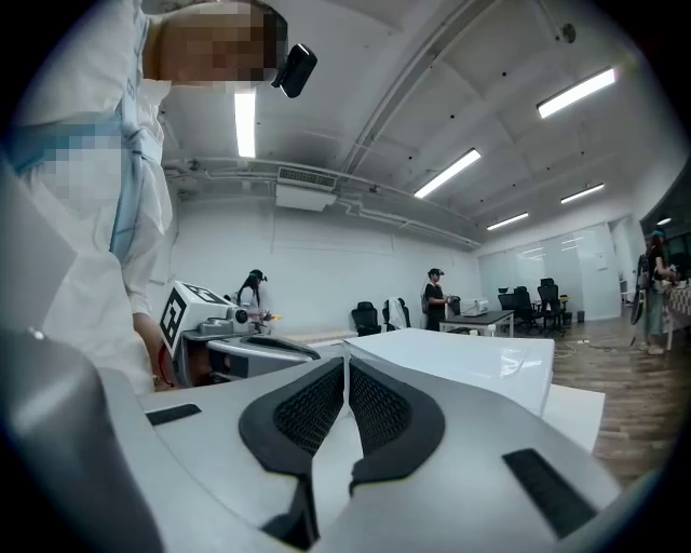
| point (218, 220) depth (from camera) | 7.6 feet. |
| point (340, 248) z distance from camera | 10.2 feet. |
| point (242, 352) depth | 0.4 feet. |
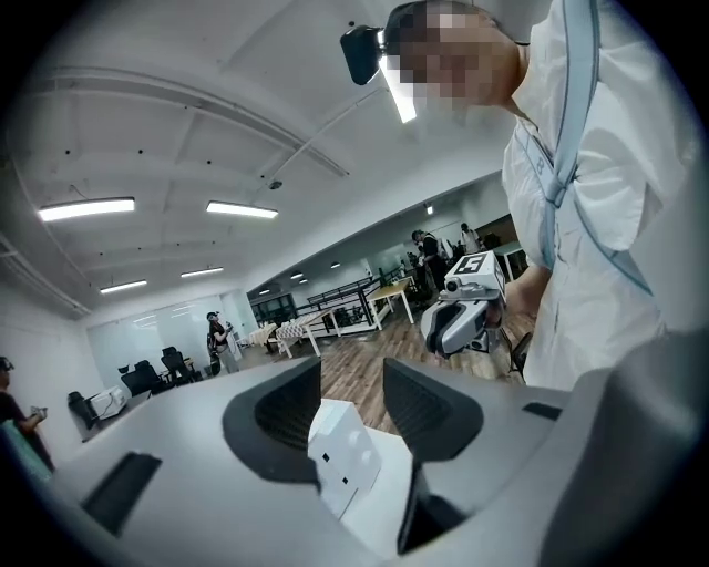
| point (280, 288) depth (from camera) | 17.8 feet. |
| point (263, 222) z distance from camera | 13.9 feet. |
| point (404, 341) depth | 8.8 feet. |
